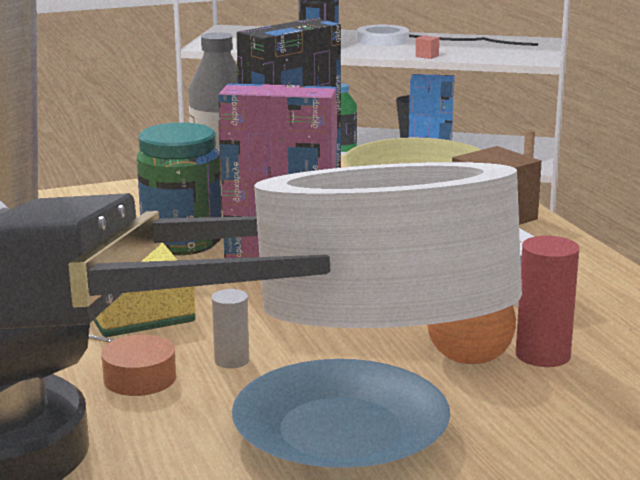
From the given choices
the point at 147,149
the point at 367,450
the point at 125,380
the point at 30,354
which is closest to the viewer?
the point at 30,354

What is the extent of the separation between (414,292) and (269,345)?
0.497 metres

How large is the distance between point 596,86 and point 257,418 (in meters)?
3.609

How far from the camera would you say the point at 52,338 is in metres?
0.720

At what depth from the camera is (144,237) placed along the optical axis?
0.509 meters

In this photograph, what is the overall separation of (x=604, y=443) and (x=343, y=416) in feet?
0.556

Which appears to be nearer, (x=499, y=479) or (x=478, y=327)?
(x=499, y=479)

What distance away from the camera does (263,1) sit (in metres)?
5.703

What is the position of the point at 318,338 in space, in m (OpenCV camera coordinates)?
(-0.001, 0.075, 0.922)

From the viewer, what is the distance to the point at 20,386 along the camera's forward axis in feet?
2.375

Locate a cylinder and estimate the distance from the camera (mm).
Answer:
(230,328), 866 mm

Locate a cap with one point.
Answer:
(138, 365)

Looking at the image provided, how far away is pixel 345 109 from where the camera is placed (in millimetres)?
2651

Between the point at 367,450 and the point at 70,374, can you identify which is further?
the point at 70,374

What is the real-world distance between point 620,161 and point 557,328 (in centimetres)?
264.8

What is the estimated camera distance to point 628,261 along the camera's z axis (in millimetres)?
1061

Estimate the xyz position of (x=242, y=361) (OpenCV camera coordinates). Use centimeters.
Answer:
(-5.6, 8.8, 87.9)

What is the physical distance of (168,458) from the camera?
2.508 feet

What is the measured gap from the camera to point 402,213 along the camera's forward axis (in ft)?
1.376
